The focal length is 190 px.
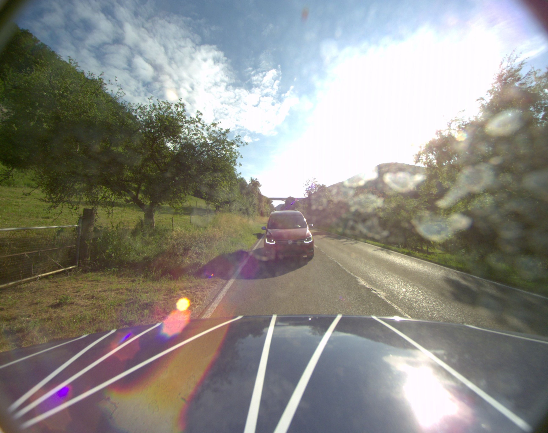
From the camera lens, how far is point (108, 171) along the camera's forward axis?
8708mm

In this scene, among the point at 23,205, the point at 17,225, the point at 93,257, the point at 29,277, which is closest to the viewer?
the point at 29,277

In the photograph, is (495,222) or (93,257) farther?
(495,222)

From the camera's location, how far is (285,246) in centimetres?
624

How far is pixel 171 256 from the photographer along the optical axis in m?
6.62

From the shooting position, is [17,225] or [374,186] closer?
[17,225]

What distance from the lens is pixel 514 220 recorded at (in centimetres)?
806

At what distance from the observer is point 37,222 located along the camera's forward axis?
34.8 ft

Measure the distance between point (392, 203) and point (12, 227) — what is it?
72.7 ft

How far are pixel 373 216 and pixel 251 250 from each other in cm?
1299

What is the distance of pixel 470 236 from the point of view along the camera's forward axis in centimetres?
913

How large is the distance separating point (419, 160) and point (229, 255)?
583 inches

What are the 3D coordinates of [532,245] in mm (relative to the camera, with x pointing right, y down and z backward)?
(8889, 927, -6650)

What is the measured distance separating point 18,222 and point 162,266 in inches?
425

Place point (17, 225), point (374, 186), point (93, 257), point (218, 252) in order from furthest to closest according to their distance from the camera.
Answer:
point (374, 186) → point (17, 225) → point (218, 252) → point (93, 257)

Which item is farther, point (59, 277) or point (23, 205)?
point (23, 205)

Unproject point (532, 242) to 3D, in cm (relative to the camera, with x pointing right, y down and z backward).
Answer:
(894, 83, -668)

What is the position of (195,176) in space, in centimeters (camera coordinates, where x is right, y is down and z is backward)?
(-366, -193, -886)

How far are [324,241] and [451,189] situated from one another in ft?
34.9

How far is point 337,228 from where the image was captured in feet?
92.5

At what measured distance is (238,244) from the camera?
33.4 ft

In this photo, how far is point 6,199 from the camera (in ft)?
46.3

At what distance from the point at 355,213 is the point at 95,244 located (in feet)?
63.0
